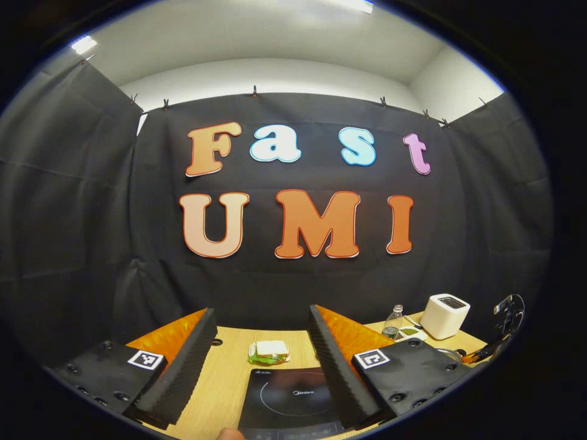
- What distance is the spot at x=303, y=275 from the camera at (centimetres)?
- The depth is 77.2 cm.
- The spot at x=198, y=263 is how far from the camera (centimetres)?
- That's 72.7 cm.
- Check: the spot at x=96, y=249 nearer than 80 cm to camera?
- yes
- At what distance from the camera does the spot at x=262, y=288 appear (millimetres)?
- Roughly 760 mm.
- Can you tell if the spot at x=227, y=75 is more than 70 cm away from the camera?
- yes
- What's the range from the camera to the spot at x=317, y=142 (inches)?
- The camera is 30.0 in from the spot at x=317, y=142.
